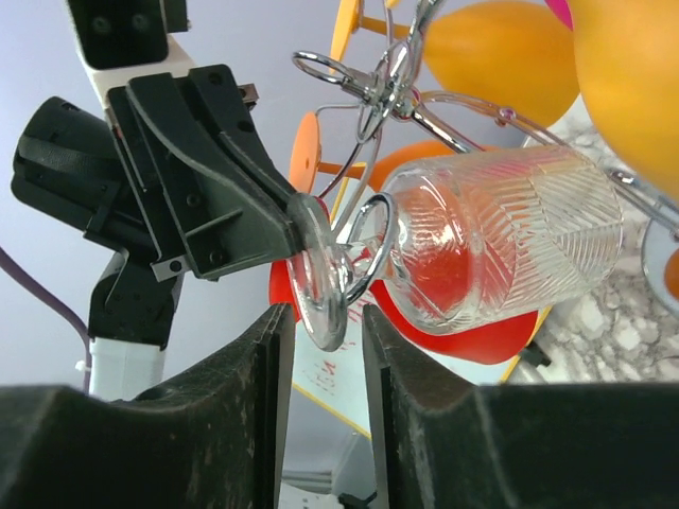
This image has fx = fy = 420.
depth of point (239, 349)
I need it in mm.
Depth: 97 millimetres.

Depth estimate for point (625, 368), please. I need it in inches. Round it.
Looks like 15 inches.

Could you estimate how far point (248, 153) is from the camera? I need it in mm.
Depth: 188 millimetres.

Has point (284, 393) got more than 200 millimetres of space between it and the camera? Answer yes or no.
No

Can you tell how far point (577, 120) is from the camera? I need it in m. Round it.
Approximately 0.51 metres.

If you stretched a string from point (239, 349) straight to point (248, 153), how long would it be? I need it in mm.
I get 115 millimetres.

